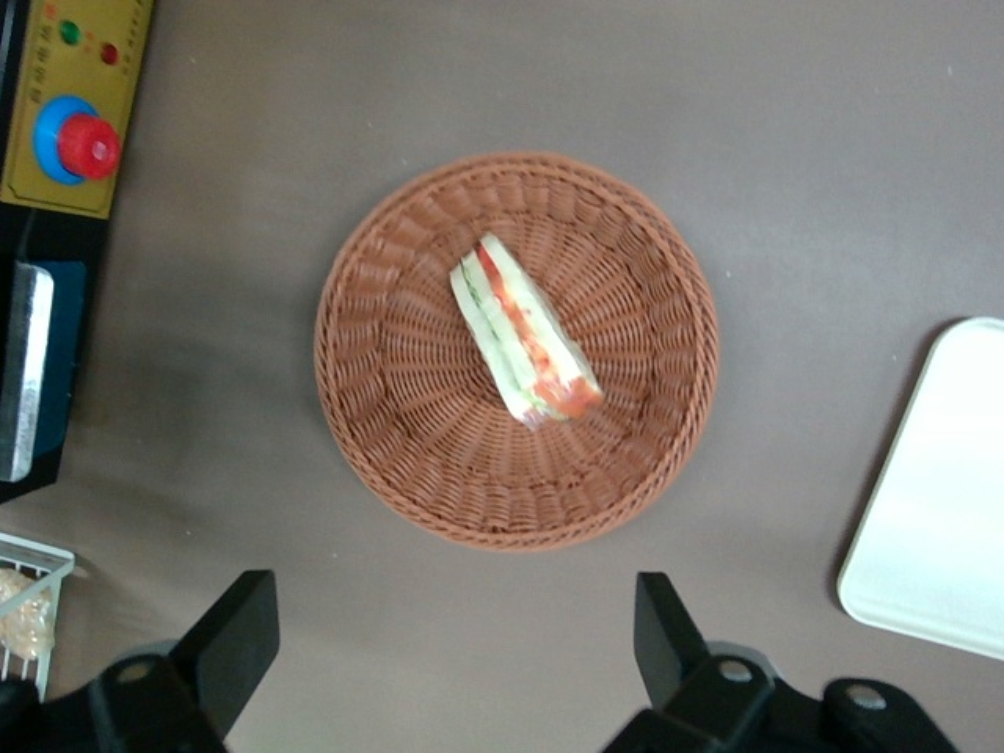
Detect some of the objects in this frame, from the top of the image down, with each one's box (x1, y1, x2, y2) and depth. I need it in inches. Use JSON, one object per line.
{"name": "brown wicker basket", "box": [315, 154, 717, 551], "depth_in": 19.6}
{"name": "wrapped sandwich", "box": [450, 235, 602, 428], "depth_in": 14.7}
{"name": "white plastic tray", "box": [838, 318, 1004, 659], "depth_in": 20.0}
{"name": "white wire basket", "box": [0, 532, 75, 700], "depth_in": 21.5}

